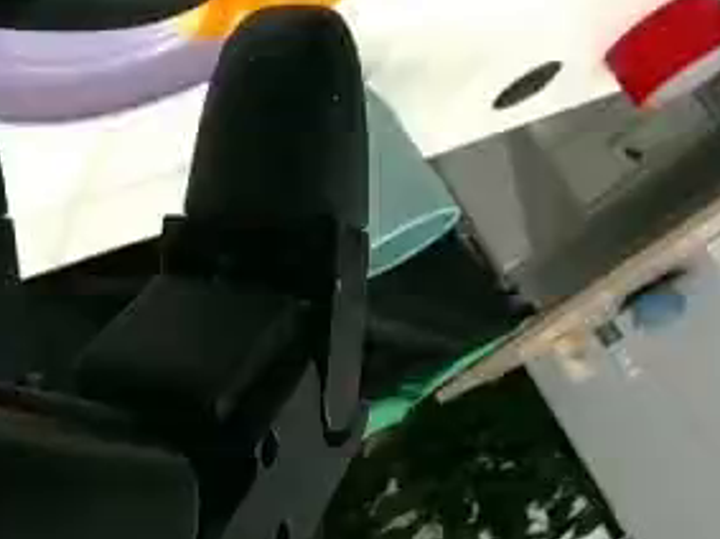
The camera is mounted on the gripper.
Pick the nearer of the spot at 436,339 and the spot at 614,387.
The spot at 436,339
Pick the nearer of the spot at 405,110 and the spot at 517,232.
The spot at 405,110
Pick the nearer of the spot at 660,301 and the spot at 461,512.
The spot at 660,301
